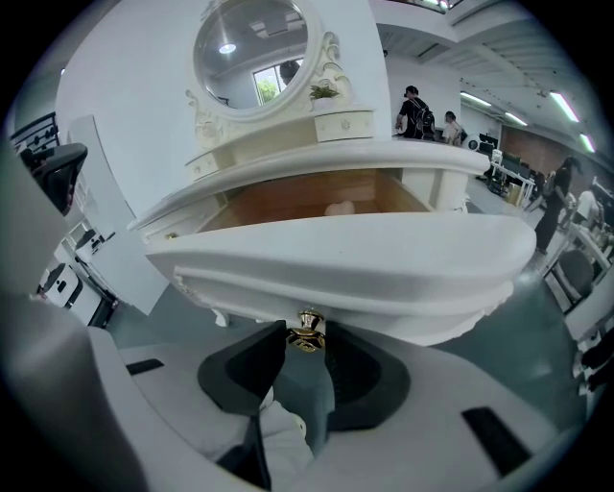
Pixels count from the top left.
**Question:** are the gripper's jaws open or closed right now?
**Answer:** partly open

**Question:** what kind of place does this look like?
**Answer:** it looks like a big indoor workspace or lab with people and equipment around.

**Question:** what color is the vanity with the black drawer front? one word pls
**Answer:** white

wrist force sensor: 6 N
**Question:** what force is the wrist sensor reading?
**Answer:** the wrist force sensor reads 6 N.

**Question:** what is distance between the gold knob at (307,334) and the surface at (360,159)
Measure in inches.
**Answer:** 7.5 inches

